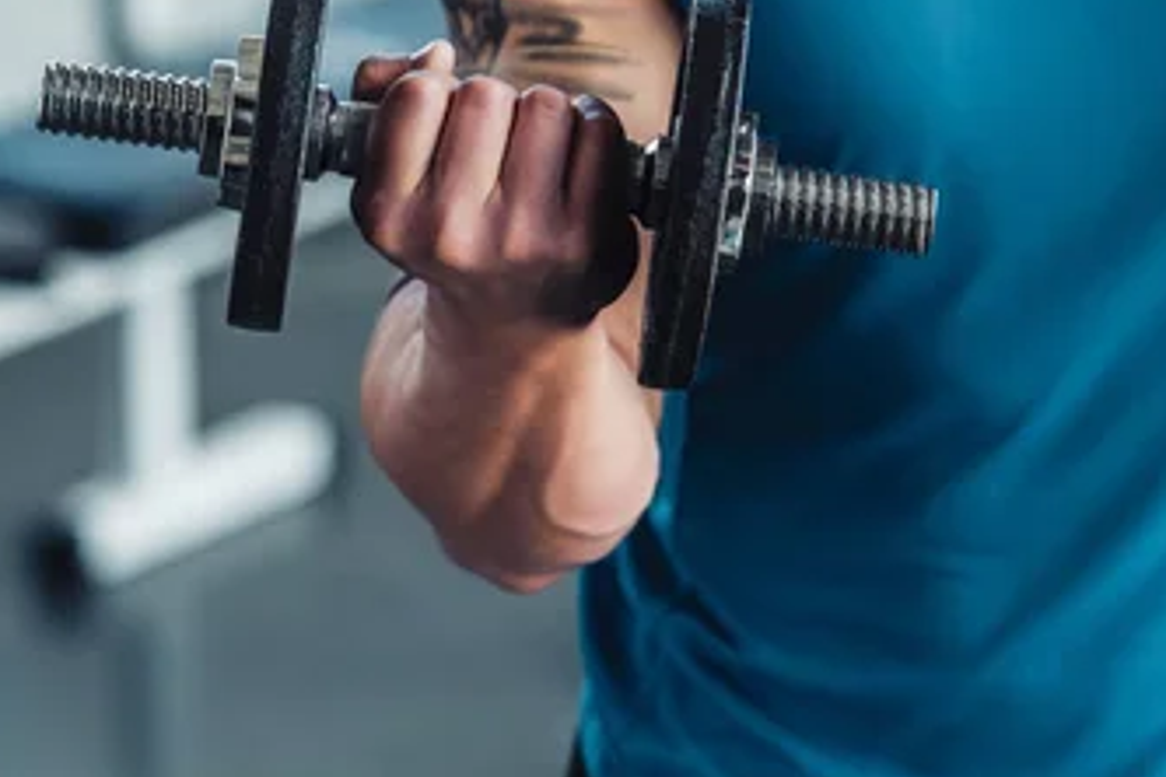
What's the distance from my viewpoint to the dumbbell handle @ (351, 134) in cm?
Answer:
Depth: 143 centimeters.
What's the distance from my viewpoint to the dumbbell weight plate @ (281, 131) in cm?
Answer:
Depth: 139 centimeters.
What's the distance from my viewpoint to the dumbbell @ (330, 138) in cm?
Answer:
Depth: 142 centimeters.
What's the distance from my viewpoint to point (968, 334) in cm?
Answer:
Depth: 158 centimeters.
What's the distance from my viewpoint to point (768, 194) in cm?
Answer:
Depth: 141 centimeters.
